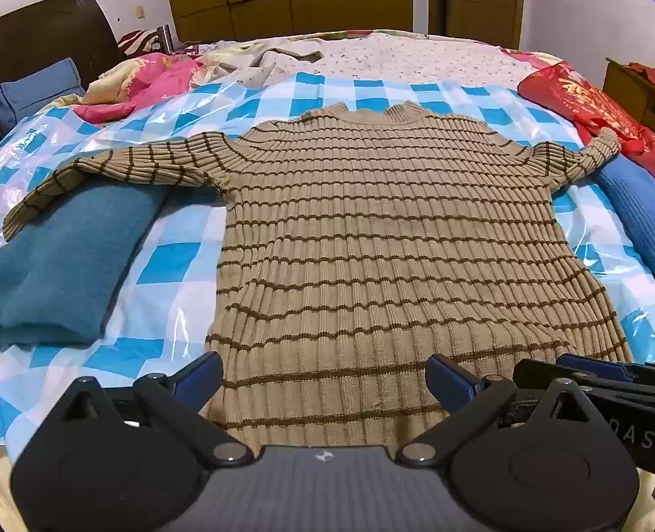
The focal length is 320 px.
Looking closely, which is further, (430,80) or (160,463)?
(430,80)

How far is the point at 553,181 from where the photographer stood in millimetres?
326

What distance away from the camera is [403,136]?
1.351 ft

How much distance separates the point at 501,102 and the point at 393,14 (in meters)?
1.89

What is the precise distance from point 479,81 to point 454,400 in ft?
2.54

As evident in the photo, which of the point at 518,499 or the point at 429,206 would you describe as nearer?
the point at 518,499

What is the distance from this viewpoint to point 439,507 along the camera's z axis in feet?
0.14

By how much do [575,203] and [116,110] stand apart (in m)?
0.98

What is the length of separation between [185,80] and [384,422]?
0.93 m

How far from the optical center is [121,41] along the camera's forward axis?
105.2cm

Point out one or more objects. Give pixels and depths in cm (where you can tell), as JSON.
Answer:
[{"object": "red bag", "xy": [588, 102]}, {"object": "blue-and-white checked plastic sheet", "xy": [169, 266], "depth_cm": 28.7}, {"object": "blue pillow", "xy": [35, 94]}, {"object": "folded teal garment", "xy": [62, 258], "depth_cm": 21.8}, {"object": "folded blue knit", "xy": [636, 202]}, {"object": "dark headboard", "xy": [27, 33]}]

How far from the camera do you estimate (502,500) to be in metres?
0.04

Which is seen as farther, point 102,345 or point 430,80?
point 430,80

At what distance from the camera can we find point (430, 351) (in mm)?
194

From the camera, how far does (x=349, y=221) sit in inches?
11.72

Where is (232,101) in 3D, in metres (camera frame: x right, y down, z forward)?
(-0.179, -0.316, 0.540)

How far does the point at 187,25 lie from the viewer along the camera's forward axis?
1684mm

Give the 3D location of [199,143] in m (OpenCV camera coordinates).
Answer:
(-0.160, -0.156, 0.361)
